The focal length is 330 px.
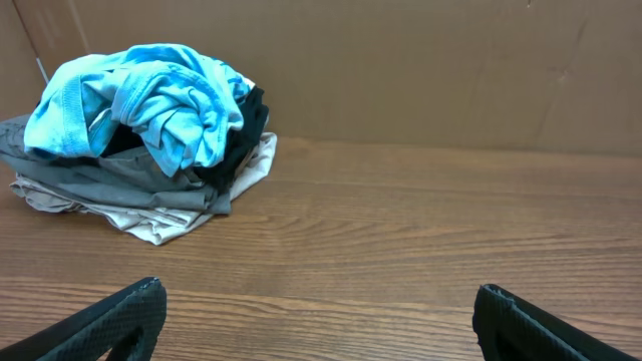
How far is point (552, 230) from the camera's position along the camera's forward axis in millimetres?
405

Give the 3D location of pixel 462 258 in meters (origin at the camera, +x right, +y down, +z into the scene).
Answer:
(0.154, 0.084, 0.355)

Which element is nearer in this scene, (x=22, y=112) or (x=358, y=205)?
(x=358, y=205)

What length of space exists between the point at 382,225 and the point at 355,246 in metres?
0.054

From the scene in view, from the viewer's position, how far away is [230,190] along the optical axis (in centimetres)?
42.8

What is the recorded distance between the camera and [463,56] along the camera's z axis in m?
0.534

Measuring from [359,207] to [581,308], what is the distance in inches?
9.77

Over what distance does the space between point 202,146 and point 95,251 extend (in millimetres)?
158

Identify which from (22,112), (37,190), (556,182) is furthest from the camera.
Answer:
(22,112)

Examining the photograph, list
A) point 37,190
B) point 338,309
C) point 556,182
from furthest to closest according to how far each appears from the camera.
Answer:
point 556,182
point 37,190
point 338,309

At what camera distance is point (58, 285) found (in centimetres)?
30.2

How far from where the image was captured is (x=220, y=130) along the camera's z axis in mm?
352

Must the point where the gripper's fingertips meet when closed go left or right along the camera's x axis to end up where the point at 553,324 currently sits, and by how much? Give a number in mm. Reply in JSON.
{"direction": "right", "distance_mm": 49}

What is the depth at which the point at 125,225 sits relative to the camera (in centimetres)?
36.0

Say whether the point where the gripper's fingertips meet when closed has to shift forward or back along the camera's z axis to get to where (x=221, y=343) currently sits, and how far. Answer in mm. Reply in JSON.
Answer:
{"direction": "forward", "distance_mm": 164}

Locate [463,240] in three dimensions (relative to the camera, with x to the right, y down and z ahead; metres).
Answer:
(0.167, 0.069, 0.383)

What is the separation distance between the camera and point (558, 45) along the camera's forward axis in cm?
52.3

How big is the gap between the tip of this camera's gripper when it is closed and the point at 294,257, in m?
0.257

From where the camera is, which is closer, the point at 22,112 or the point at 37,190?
the point at 37,190

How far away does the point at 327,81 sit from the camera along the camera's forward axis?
1.848 ft

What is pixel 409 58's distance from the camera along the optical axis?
538 mm

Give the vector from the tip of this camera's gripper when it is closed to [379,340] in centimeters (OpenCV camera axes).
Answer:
(4.8, 9.7, 17.2)

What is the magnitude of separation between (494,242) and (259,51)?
0.449m

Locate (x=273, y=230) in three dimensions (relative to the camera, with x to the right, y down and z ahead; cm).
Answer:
(-5.7, 5.8, 38.5)

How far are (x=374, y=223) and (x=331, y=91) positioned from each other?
0.894 ft

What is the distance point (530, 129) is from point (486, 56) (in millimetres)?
174

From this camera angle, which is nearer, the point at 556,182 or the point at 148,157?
the point at 148,157
